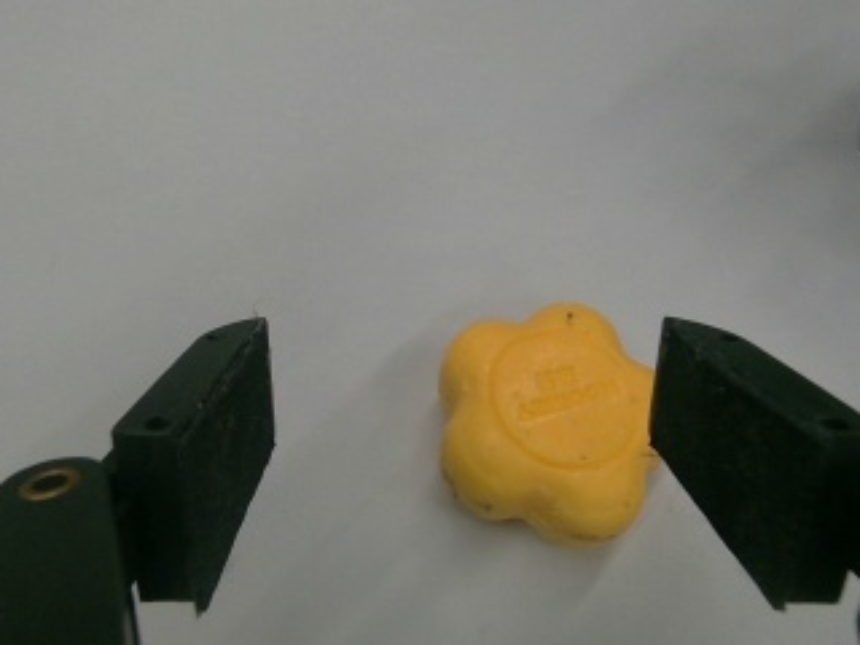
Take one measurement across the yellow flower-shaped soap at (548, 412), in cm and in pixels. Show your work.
Actual size ~ 6.0 cm
Edge pixels: (548, 307), (548, 536)
Size in the image = 536 - 307 = 229 px
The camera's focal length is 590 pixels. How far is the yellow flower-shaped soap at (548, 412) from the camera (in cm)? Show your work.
Distance from the camera = focal length * actual size / size in the image = 590 * 6.0 / 229 = 15.5 cm
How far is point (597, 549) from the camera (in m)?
0.159
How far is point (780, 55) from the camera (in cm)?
27.7
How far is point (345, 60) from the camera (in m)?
0.268
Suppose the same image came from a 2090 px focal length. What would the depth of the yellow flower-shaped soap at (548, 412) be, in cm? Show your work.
Distance from the camera = focal length * actual size / size in the image = 2090 * 6.0 / 229 = 54.8 cm
